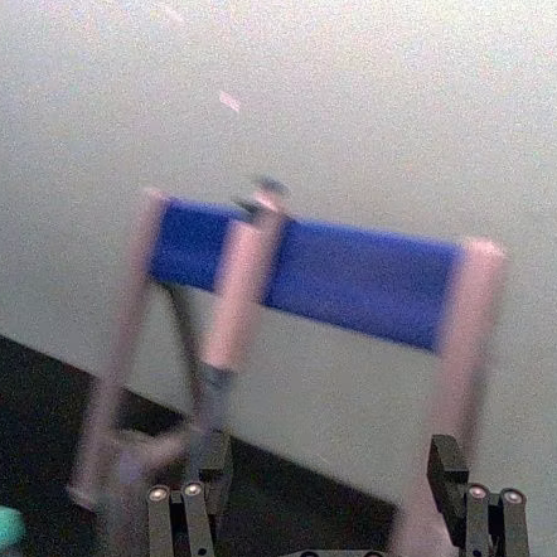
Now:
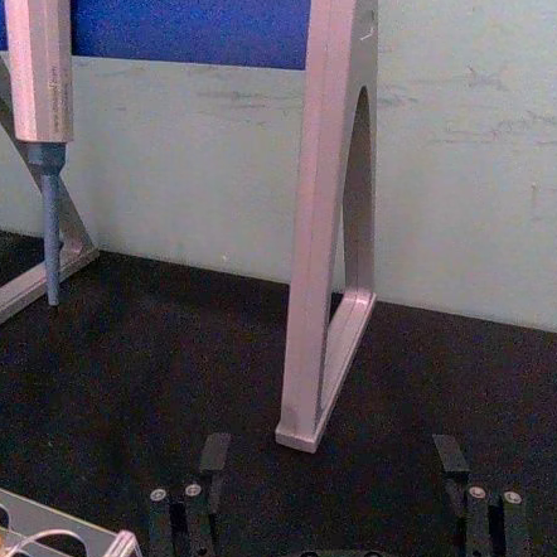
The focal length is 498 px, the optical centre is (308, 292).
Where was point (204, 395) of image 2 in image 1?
out of view
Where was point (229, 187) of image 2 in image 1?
[343, 400]
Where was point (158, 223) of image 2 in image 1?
[273, 418]
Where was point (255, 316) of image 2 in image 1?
[350, 527]
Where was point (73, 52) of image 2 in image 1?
[259, 304]
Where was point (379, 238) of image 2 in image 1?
[475, 473]
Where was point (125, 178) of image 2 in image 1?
[255, 376]
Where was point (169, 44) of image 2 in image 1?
[333, 313]
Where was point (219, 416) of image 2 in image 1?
out of view
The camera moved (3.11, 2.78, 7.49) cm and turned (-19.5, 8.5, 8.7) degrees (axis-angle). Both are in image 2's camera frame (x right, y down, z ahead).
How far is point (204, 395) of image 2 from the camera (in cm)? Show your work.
Same point in image 1: out of view, so can't triangulate
Estimated depth ≈ 33.6 cm
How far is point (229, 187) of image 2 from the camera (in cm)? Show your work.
Same point in image 1: (343, 400)
Lens distortion: small
Corrected for the turn = (343, 400) rotated by (19.5, -8.5, -8.7) degrees = (271, 228)
Shift in x = 271 - 229 = 42 px
Pixels from centre = 271 - 308 = -37 px
Depth = (focal length * move right - pixels from centre * move ahead) / shift = (498 * 3.11 - (-37) * 7.49) / 42 = (1548.78 - (-277.13)) / 42 = 1825.91 / 42 = 43.5 cm
